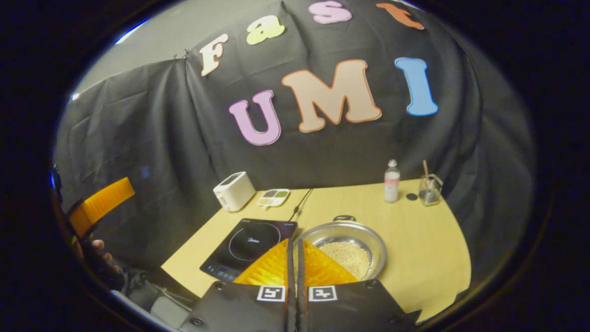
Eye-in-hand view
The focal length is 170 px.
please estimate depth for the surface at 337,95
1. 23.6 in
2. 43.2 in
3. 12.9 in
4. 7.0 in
1.
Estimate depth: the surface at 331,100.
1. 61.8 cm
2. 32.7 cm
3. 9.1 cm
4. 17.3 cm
1.
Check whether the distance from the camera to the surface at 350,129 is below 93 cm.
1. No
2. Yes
2.
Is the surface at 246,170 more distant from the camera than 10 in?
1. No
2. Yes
2.
